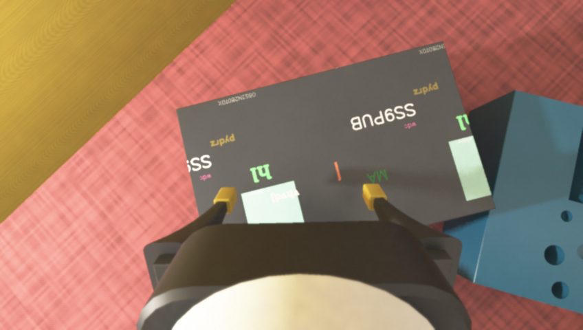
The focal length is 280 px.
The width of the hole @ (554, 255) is 16 millimetres.
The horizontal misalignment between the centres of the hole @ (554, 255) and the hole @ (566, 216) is 32 millimetres.
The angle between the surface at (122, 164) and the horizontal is 0 degrees.
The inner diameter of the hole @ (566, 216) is 9 millimetres.
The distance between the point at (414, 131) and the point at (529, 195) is 116 millimetres.
